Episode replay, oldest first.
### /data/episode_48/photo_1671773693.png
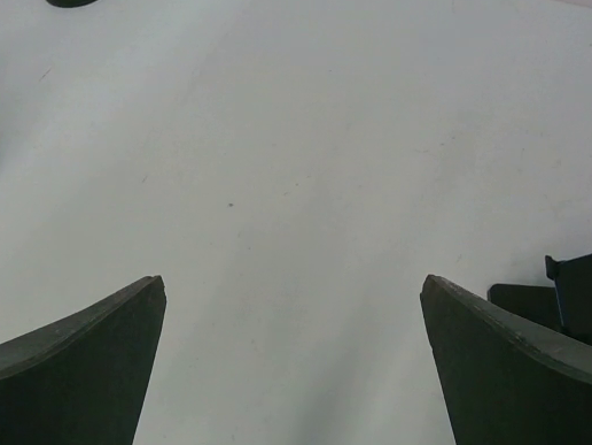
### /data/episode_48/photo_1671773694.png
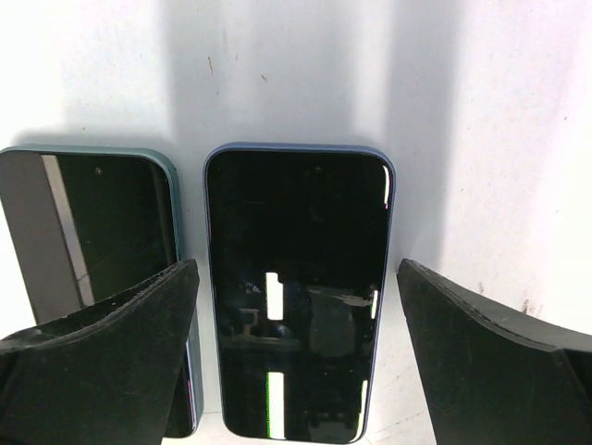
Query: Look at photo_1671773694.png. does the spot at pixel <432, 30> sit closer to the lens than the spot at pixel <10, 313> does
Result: yes
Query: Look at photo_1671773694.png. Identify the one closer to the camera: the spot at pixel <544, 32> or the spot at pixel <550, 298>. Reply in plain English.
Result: Between the spot at pixel <544, 32> and the spot at pixel <550, 298>, the lens is nearest to the spot at pixel <544, 32>.
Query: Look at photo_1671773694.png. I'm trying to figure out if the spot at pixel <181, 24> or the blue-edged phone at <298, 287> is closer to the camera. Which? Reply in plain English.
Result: The spot at pixel <181, 24> and the blue-edged phone at <298, 287> differ in depth, and the closer of them is the spot at pixel <181, 24>.
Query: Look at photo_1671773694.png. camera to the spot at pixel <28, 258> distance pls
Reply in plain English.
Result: The spot at pixel <28, 258> sits 14.8 cm from the camera.
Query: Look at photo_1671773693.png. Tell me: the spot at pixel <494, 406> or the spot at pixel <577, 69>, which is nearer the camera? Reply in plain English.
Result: The spot at pixel <494, 406> and the spot at pixel <577, 69> differ in depth, and the closer of them is the spot at pixel <494, 406>.
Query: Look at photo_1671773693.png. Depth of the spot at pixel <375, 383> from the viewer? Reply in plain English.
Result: From the lens, the spot at pixel <375, 383> is about 35.9 cm away.
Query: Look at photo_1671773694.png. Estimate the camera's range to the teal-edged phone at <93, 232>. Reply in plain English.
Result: Along the camera's viewing axis, the teal-edged phone at <93, 232> is 14.2 cm out.
